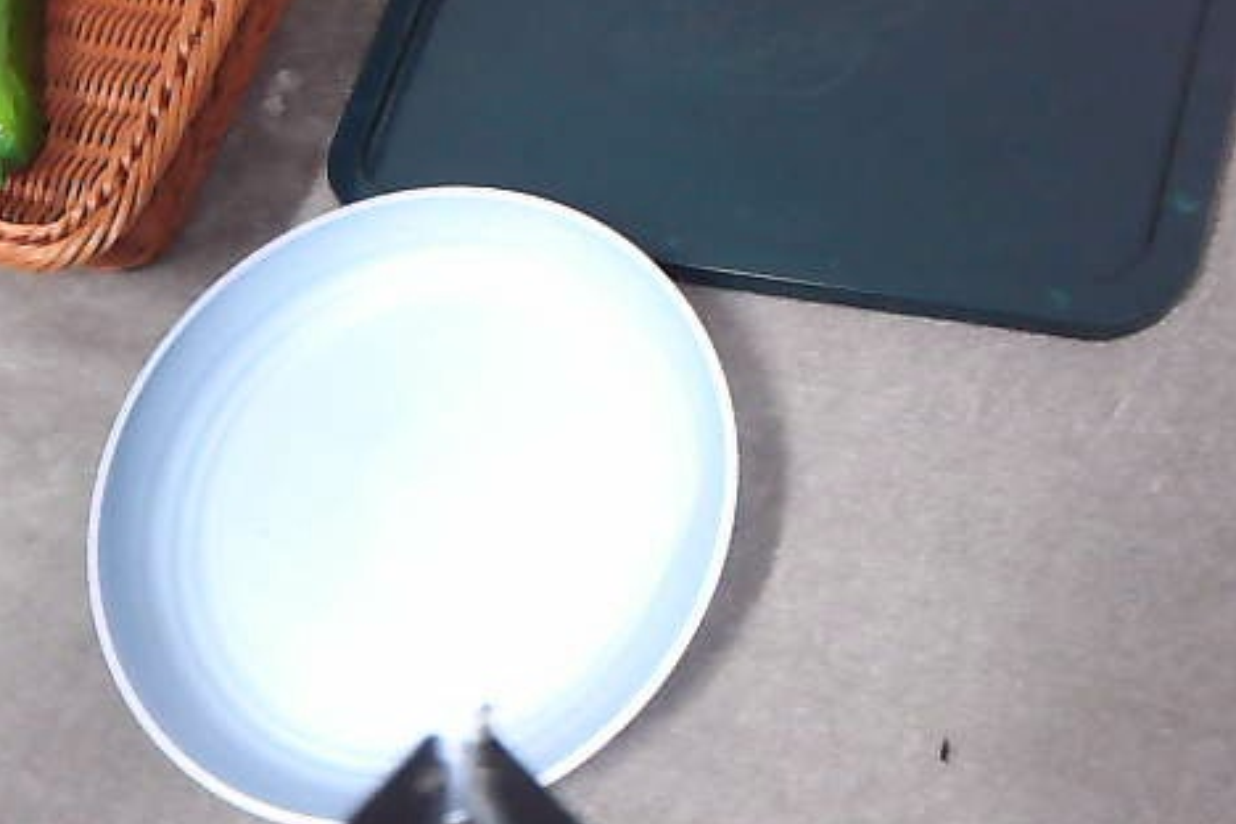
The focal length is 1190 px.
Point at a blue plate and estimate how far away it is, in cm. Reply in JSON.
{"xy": [252, 463], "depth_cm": 38.9}
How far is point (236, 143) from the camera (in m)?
0.432
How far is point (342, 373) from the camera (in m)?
0.389
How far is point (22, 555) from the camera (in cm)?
40.5
